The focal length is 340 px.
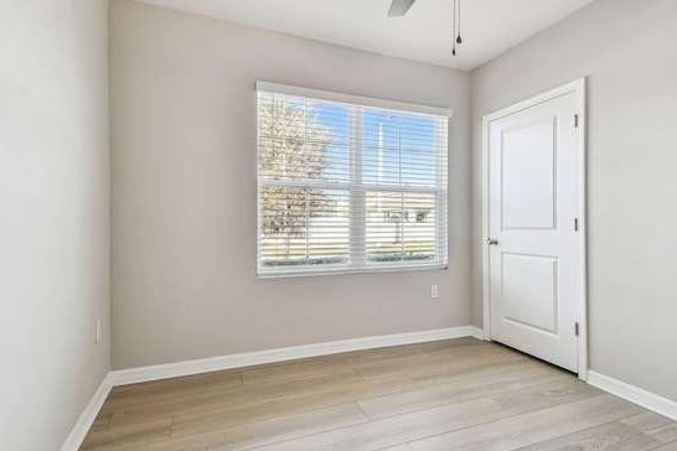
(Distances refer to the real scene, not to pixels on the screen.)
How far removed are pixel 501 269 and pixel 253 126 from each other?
2.45 metres

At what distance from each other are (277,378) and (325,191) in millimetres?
1466

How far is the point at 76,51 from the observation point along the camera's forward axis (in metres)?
1.75

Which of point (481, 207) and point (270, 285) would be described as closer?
point (270, 285)

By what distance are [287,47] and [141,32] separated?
1022mm

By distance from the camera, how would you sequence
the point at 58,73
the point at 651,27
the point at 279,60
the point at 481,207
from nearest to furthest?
the point at 58,73 → the point at 651,27 → the point at 279,60 → the point at 481,207

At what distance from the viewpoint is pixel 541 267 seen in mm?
2717

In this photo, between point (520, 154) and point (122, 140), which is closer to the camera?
point (122, 140)

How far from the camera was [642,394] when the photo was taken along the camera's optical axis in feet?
6.80

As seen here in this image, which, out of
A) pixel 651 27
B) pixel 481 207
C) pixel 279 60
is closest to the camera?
pixel 651 27

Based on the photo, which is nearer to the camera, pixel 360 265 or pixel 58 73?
pixel 58 73

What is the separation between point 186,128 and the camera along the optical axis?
250 cm

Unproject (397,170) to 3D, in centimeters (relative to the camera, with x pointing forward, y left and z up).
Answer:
(312, -54, 50)

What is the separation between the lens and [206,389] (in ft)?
7.55

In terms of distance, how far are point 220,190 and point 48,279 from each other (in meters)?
1.28

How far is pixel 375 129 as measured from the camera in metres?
3.03

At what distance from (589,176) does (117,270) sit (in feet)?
10.8

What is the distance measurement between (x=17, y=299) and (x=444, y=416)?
2033 mm

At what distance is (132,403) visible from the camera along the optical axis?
213cm

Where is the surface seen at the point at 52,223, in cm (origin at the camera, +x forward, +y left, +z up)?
(148, 121, 1)

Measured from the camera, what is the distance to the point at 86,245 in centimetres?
189

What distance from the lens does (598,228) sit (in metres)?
2.31

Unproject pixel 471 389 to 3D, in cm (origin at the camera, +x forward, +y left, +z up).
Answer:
(228, -88, -108)
